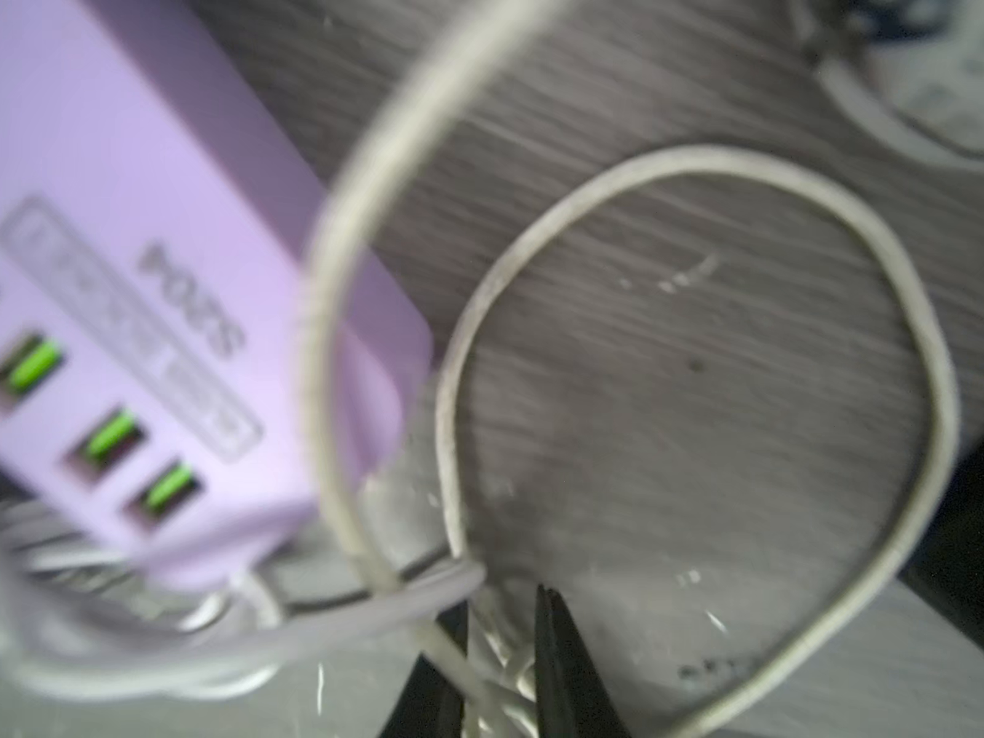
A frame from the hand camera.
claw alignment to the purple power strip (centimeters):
4.1 to the left, 8.4 up
